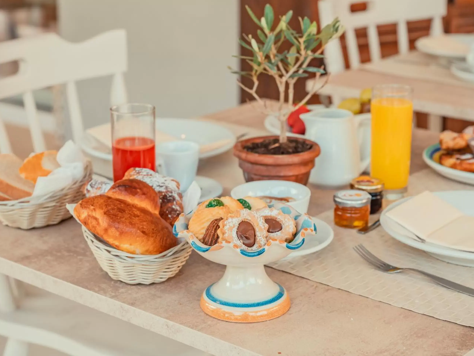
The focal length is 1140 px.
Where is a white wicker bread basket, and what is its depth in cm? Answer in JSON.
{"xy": [138, 262], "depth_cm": 133.4}
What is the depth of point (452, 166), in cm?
175.2
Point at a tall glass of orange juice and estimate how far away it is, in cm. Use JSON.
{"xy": [391, 137], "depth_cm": 167.7}
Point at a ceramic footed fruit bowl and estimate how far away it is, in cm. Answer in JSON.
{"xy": [244, 253], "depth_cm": 124.6}
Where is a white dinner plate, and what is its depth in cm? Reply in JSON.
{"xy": [178, 132], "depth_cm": 195.9}
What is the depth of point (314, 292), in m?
1.354
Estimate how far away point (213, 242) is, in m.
1.266
